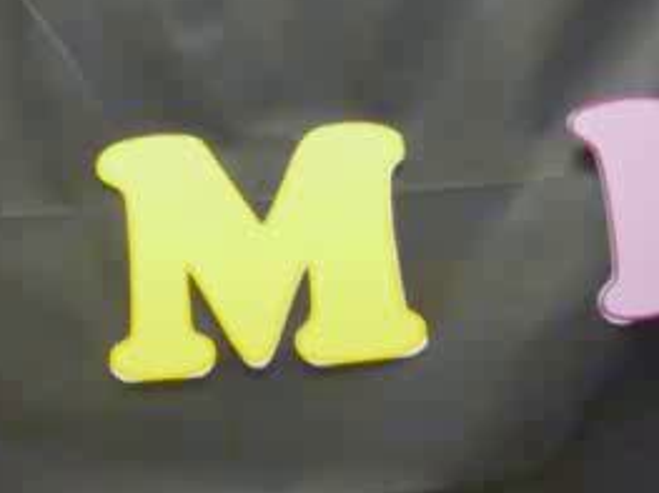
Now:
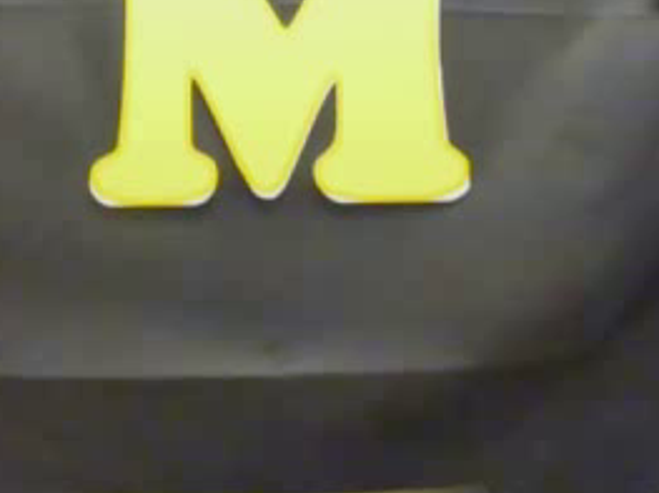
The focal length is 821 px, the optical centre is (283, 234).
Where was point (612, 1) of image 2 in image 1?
[541, 165]
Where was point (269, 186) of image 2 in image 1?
[259, 357]
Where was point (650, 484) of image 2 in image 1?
out of view
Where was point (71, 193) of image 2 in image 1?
[95, 373]
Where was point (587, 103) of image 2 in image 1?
[524, 259]
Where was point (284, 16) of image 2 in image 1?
[260, 213]
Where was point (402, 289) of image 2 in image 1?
[378, 430]
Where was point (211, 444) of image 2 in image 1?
out of view
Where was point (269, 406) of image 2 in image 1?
out of view
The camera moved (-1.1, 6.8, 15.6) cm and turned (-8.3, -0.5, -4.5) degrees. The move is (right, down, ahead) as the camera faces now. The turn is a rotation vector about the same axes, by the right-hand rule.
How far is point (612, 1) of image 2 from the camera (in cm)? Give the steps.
Same point in image 1: (541, 165)
Lens distortion: too large to triangulate
Depth ≈ 75.0 cm
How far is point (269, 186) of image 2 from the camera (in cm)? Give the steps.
Same point in image 1: (259, 357)
Lens distortion: too large to triangulate
Depth ≈ 72.2 cm
